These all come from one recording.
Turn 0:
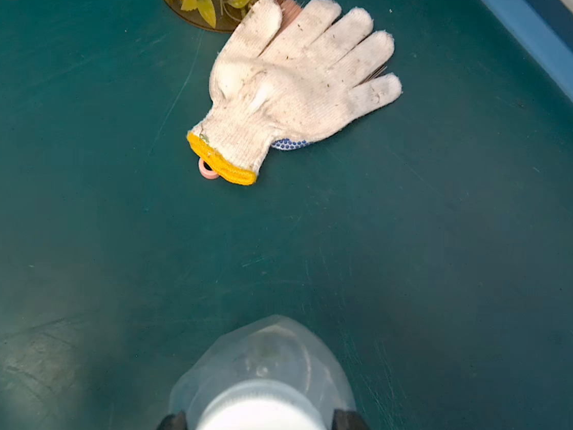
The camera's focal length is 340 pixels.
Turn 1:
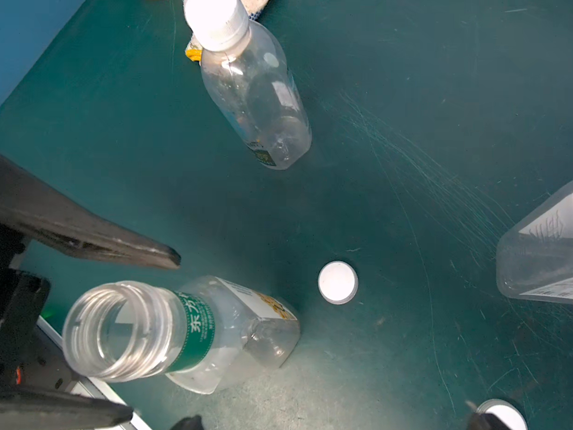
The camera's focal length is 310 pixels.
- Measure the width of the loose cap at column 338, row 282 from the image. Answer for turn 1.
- 41 mm
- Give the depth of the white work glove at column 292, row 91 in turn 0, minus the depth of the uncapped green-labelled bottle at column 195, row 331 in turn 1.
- 132 mm
